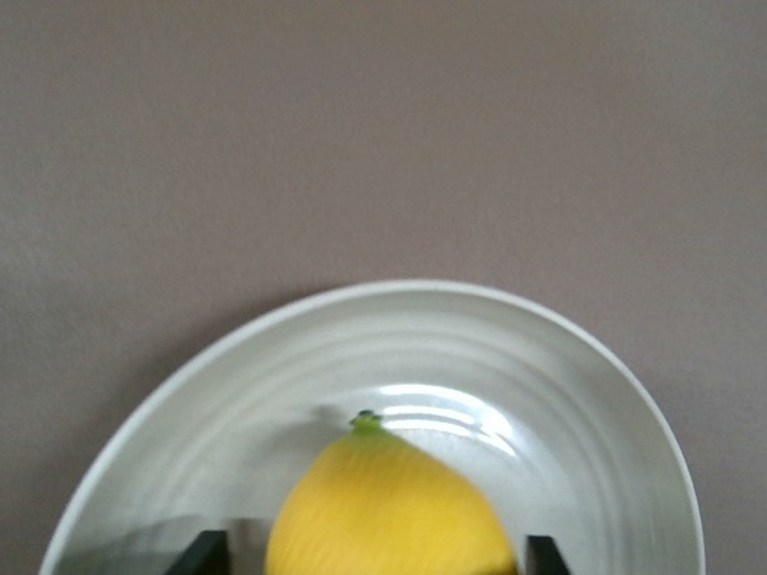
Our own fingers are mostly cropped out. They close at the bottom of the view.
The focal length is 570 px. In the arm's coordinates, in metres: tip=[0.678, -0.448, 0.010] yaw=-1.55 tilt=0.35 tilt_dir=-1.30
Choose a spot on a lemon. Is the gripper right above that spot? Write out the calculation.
Lemon: at (392, 567)
Going straight down, the gripper lands at: (377, 567)
Error right in the picture ≈ -0.007 m, after correcting for the viewing angle (in raw pixels, the point is right of the landing spot)
Error up in the picture ≈ 0.014 m
Picture right, in the arm's axes = (cos(yaw), sin(yaw)) = (cos(-1.55), sin(-1.55)) = (0.021, -1.000)
Picture up, in the arm's axes = (-sin(yaw), cos(yaw)) = (1.000, 0.021)
Move = error right × picture right + error up × picture up = -0.007 × (0.021, -1.000) + 0.014 × (1.000, 0.021) = (0.014, 0.007) m
New position = tip + move = (0.678, -0.448) + (0.014, 0.007) = (0.692, -0.441) m
Distance to move = √(0.014² + 0.007²) = 0.016 m
Lined up (within 0.02 m)? 0.016 < 0.02, so yes
